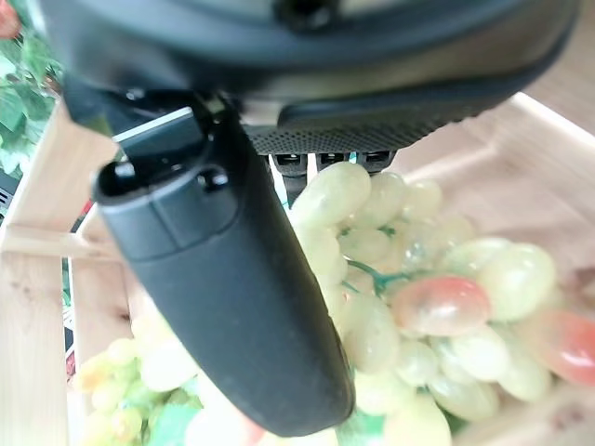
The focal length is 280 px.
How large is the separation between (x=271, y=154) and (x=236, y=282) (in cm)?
5.0

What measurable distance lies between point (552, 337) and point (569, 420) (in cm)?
3.5

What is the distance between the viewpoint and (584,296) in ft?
0.470

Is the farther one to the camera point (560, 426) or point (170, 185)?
point (560, 426)

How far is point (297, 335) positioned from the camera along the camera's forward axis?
0.070 meters

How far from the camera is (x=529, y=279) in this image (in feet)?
0.367

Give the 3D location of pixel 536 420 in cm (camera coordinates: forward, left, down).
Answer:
(11.7, -10.2, 8.0)

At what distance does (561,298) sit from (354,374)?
95 mm

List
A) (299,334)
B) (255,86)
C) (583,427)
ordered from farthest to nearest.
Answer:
(583,427) → (299,334) → (255,86)

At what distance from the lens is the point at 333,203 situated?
106 millimetres

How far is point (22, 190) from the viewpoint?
0.903 ft

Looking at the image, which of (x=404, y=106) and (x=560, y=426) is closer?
(x=404, y=106)

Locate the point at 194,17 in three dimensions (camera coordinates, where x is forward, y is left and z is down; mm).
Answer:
(37, 13, -28)

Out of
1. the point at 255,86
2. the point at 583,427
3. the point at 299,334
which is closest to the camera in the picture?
the point at 255,86

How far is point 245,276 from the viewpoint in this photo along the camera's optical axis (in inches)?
2.37

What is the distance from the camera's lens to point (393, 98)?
49mm

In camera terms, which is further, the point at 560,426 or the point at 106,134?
the point at 560,426

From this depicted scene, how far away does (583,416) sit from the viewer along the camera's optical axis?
10.7 centimetres

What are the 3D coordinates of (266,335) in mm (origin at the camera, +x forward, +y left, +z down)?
(67, 7, 25)

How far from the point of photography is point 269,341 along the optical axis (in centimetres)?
6.8

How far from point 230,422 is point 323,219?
0.353ft

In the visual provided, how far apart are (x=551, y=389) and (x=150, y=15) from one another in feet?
0.587

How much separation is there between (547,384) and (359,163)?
122 mm
